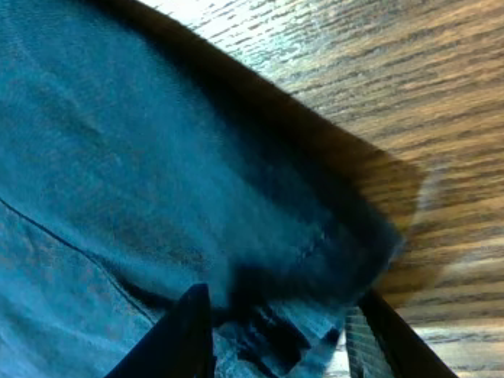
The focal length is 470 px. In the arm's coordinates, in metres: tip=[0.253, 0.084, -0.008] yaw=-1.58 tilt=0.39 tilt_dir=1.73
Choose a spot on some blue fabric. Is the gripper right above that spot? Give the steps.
Blue fabric: pixel (61, 184)
Where the gripper would land: (289, 307)
Error right in the picture: about -0.054 m
Error up in the picture: about 0.017 m
Picture right, in the arm's axes = (cos(yaw), sin(yaw)) = (cos(-1.58), sin(-1.58)) = (-0.009, -1.000)
Picture up, in the arm's axes = (-sin(yaw), cos(yaw)) = (1.000, -0.009)
Move = error right * picture right + error up * picture up = -0.054 * (-0.009, -1.000) + 0.017 * (1.000, -0.009) = (0.017, 0.054) m
New position = tip + move = (0.253, 0.084) + (0.017, 0.054) = (0.270, 0.138) m
Distance to move = sqrt(0.017^2 + 0.054^2) = 0.057 m
Lined up (within 0.02 m)? 0.057 >= 0.02, so no
